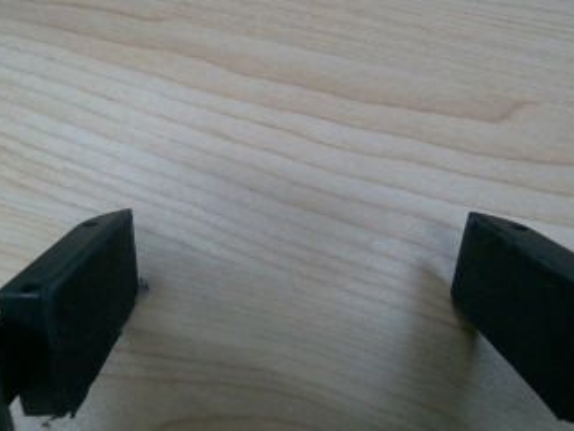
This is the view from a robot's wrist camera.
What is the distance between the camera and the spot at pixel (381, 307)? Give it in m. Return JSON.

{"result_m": 0.101}

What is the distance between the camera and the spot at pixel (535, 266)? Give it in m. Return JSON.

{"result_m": 0.070}

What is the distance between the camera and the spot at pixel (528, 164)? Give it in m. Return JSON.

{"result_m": 0.125}

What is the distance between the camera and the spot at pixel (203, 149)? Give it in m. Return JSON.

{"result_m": 0.120}

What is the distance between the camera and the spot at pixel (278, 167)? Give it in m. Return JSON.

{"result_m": 0.119}

